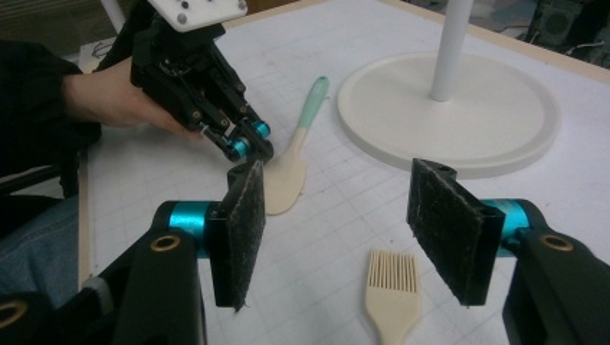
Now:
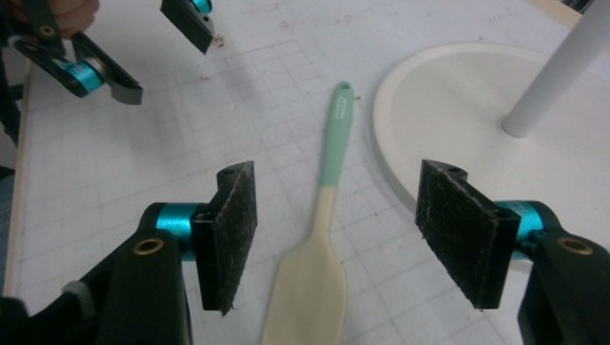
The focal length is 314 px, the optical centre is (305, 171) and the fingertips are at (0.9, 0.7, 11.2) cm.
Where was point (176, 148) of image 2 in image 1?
[198, 154]
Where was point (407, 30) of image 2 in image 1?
[360, 54]
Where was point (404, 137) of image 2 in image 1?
[362, 113]
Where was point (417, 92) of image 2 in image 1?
[368, 87]
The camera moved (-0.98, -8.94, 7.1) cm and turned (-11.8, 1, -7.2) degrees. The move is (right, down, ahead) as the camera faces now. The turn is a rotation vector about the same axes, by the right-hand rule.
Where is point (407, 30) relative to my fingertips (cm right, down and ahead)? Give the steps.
In image 1: (360, 54)
Lens distortion: small
Corrected for the turn = (360, 54) rotated by (11.8, -1, 7.2) degrees = (380, -18)
Shift in y = -18 − 30 = -48 px
Pixels from centre = -18 − 171 = -189 px
Depth = (focal length × move down − pixels from centre × move ahead) / shift = (314 × (-8.94) − (-189) × 7.1) / (-48) = (-2807.16 − (-1341.9)) / (-48) = -1465.26 / (-48) = 30.5 cm
Right of the camera ≈ 10.1 cm
Down from the camera ≈ -13.8 cm
Offset = (right, down, depth) − fingertips = (10.1, -13.8, 30.5) − (0.9, 0.7, 11.2) = (9.2, -14.5, 19.3) cm
If I closed now, would that point be between the fingertips? no
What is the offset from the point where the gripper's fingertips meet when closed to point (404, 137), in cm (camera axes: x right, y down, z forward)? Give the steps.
In image 1: (362, 113)
Lens distortion: small
Corrected for the turn = (362, 113) rotated by (11.8, -1, 7.2) degrees = (371, 51)
Shift in y = 51 − 137 = -86 px
Pixels from centre = 51 − 171 = -120 px
Depth = (focal length × move down − pixels from centre × move ahead) / shift = (314 × (-8.94) − (-120) × 7.1) / (-86) = (-2807.16 − (-852)) / (-86) = -1955.16 / (-86) = 22.7 cm
Right of the camera = (x − centre x) × depth / focal length = (404 − 305) × 22.7 / 314 = 7.2 cm
Down from the camera = (y − centre y) × depth / focal length = (137 − 171) × 22.7 / 314 = -2.5 cm
Offset = (right, down, depth) − fingertips = (7.2, -2.5, 22.7) − (0.9, 0.7, 11.2) = (6.3, -3.2, 11.5) cm
If I closed now, would that point be between the fingertips? no
